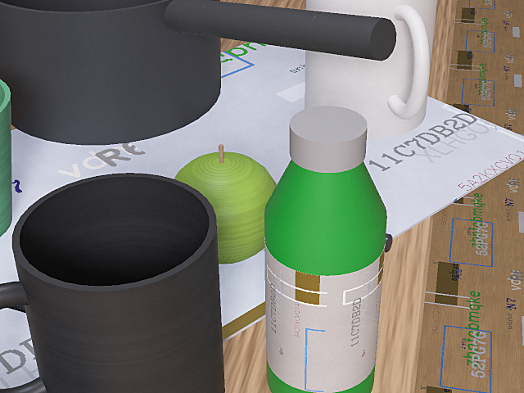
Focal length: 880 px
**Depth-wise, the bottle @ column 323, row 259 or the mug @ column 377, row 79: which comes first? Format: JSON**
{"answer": "bottle"}

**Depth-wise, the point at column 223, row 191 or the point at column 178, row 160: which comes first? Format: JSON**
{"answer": "point at column 223, row 191"}

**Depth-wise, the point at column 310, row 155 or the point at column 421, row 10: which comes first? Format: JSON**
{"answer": "point at column 310, row 155"}

